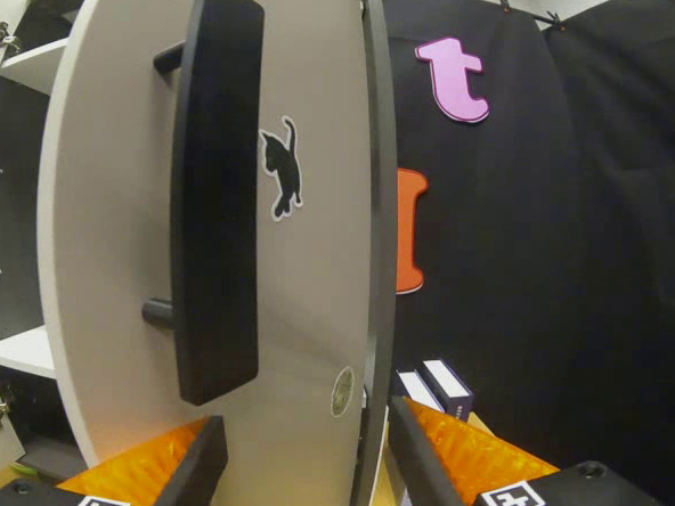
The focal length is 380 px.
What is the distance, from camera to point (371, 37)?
272 mm

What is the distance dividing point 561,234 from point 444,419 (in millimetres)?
821

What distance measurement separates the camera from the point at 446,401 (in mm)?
439

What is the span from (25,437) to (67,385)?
0.50m

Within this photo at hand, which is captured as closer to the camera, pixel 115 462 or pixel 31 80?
pixel 115 462

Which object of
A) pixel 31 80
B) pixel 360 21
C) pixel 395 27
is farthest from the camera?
pixel 395 27

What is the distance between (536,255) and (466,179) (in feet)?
0.85

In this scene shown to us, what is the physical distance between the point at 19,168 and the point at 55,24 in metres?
0.28

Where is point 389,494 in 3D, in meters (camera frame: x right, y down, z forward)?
(0.109, 0.488, 0.516)

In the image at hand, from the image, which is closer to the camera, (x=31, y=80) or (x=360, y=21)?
(x=360, y=21)

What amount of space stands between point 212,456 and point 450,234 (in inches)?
27.54

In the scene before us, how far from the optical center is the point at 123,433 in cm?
10.3

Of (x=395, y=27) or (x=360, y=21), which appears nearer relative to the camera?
(x=360, y=21)

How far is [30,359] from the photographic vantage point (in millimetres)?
285

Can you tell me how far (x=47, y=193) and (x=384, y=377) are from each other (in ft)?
0.98

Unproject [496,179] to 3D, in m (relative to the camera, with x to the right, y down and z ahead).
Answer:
(0.359, -0.185, 0.744)

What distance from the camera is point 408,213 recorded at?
2.346ft

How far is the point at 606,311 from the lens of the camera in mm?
714

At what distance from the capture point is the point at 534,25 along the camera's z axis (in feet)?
2.42

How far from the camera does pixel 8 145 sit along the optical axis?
0.32 m

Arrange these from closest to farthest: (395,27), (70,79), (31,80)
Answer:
(70,79), (31,80), (395,27)

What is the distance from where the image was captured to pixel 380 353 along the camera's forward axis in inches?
11.80

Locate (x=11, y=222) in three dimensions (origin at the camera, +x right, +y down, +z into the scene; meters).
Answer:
(-0.448, -0.051, 0.353)
